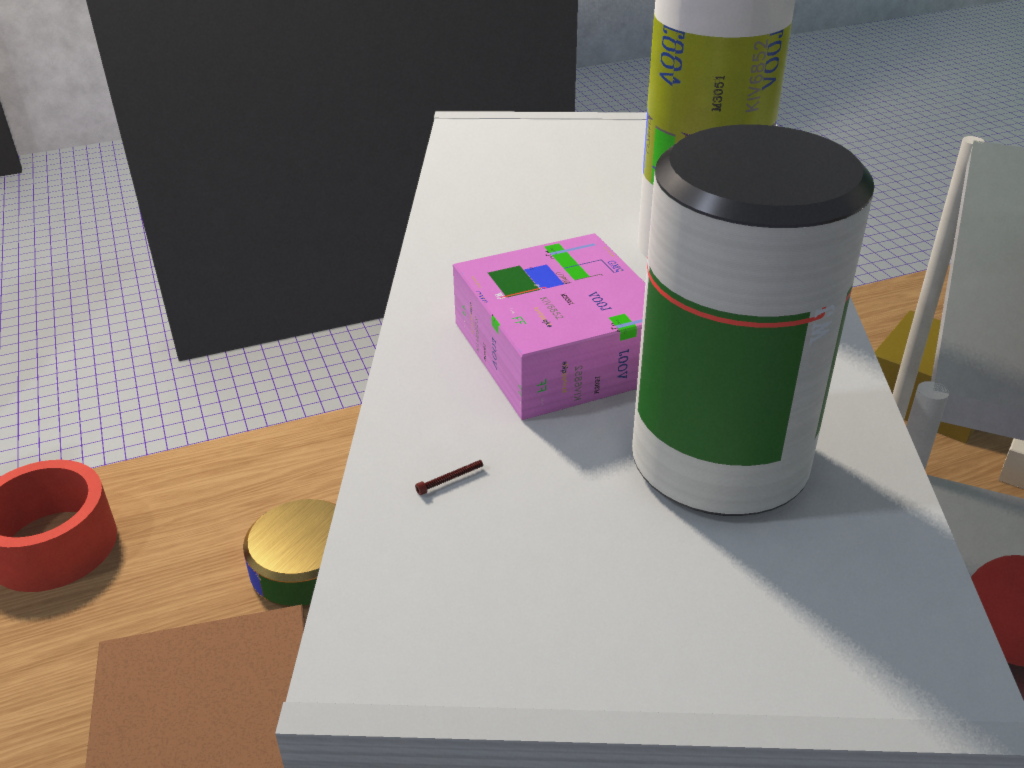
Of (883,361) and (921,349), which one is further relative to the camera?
(883,361)

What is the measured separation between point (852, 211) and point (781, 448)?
0.09 meters

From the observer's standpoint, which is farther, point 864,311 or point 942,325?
point 864,311

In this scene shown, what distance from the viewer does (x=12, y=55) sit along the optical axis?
9.078ft

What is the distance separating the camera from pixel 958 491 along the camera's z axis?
81.1cm

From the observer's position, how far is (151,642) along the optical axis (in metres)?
0.64

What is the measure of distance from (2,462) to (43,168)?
1.31 meters

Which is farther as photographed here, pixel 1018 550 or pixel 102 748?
pixel 1018 550

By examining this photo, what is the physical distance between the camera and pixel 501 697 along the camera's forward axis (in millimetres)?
299

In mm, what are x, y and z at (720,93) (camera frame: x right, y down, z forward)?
(90, -126, 437)

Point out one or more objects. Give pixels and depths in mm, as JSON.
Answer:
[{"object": "can", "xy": [744, 312], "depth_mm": 303}]

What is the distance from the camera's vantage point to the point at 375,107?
76.15 inches

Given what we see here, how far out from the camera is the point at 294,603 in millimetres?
735

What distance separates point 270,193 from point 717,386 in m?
1.76

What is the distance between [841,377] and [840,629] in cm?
13.7

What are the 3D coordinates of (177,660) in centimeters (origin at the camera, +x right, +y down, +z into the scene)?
(-21.0, 17.3, 63.3)

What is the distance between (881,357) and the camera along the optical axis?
89.2cm

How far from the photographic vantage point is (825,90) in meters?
3.26
